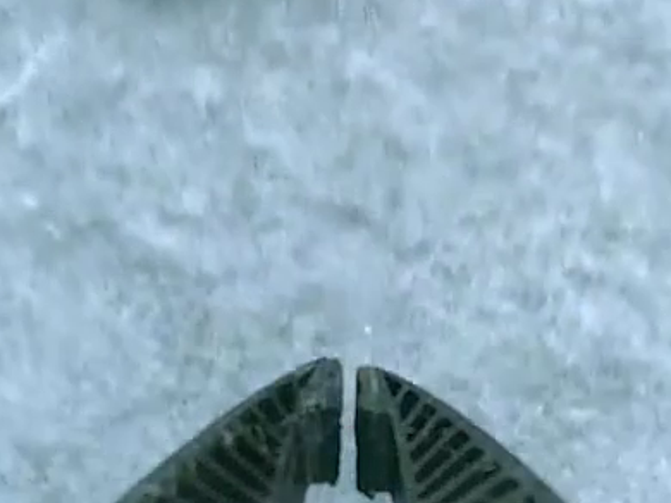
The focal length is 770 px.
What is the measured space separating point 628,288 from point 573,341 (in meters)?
0.015

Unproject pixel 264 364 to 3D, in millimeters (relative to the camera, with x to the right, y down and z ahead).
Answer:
(-13, 21, 146)

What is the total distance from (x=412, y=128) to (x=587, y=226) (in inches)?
1.56

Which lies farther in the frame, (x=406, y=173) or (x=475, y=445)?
(x=406, y=173)

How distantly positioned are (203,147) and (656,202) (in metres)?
0.090

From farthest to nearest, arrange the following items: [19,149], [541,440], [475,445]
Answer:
[19,149] > [541,440] > [475,445]

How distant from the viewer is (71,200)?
6.18 inches

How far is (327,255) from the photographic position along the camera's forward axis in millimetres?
150

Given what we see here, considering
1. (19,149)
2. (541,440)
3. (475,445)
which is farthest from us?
(19,149)

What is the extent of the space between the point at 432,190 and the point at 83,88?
0.074 meters

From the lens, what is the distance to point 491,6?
15.9cm

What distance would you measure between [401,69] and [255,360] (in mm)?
65

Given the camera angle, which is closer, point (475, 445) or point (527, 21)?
point (475, 445)

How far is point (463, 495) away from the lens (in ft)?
0.314

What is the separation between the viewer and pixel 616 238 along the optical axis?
0.477 feet

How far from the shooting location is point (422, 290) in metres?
0.147

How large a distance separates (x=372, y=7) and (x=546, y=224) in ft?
0.191

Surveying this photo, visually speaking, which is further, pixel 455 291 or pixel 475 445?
pixel 455 291

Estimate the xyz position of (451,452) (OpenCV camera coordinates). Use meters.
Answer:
(0.015, 0.027, 0.103)

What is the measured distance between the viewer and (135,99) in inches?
6.34

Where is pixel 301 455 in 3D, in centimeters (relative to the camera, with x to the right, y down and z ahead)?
(-0.5, 2.8, 11.0)

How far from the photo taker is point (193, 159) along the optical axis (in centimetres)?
15.7

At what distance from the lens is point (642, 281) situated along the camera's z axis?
0.470ft
